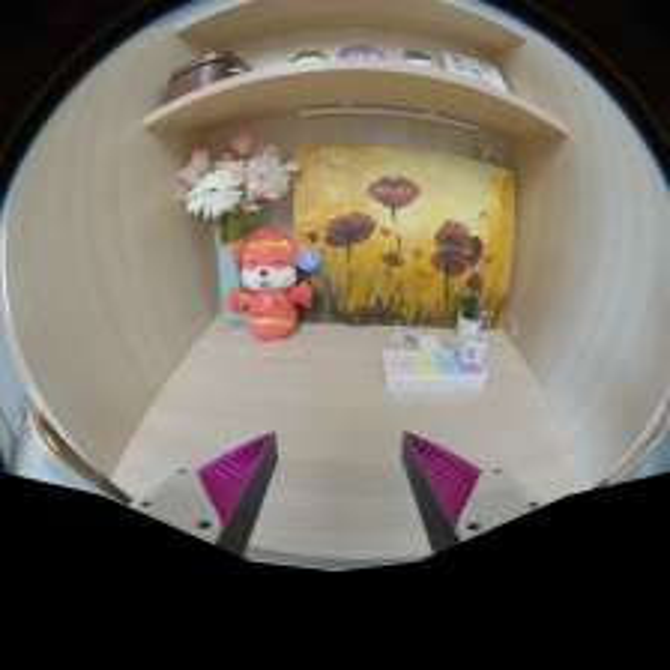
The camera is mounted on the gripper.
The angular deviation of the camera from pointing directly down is 56 deg.
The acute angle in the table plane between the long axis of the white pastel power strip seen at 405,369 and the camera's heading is 86 deg.
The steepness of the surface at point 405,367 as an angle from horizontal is 1 deg.
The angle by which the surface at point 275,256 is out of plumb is 31 deg.
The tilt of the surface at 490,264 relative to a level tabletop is 79 deg.
